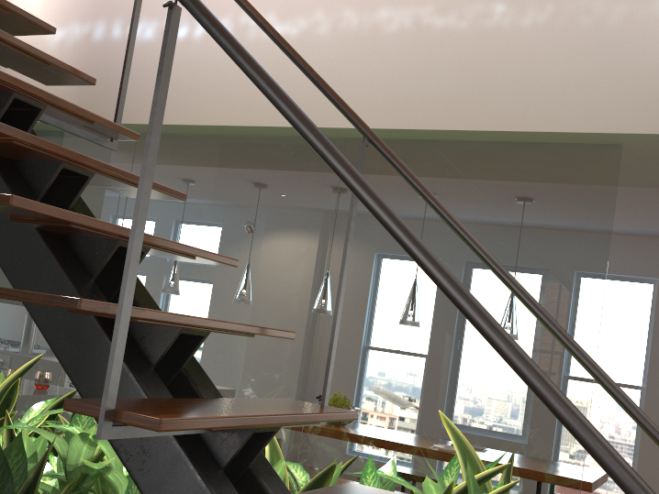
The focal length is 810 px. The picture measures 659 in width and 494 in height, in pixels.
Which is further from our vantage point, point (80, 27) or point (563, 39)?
point (80, 27)

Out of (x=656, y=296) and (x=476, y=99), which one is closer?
(x=476, y=99)

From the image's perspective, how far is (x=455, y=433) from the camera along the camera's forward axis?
278 cm

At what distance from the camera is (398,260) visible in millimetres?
3512

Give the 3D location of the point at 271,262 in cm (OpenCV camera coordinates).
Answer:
(-27, 7, 378)

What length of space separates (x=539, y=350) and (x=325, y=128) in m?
1.33

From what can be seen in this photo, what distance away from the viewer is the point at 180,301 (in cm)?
396

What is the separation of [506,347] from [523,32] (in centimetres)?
255

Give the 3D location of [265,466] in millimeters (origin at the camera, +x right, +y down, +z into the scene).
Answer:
(-134, 462, 1692)

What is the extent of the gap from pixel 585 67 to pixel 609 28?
0.17 metres

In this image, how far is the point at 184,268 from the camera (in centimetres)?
399

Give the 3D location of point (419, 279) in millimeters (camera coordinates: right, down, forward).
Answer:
(384, 141, 3456)

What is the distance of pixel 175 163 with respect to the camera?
4.12 metres

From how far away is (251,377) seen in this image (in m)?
3.73

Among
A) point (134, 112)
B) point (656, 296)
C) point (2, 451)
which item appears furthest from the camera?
point (656, 296)

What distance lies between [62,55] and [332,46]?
5.26ft

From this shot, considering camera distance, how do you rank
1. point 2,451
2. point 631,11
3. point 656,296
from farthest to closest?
point 656,296, point 631,11, point 2,451

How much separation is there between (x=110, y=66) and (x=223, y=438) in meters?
3.09

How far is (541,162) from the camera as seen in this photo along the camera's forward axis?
10.9 feet

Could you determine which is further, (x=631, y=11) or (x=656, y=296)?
(x=656, y=296)

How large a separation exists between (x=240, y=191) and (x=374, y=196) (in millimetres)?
2849

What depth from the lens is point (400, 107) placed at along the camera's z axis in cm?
347

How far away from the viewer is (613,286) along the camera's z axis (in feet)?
25.0
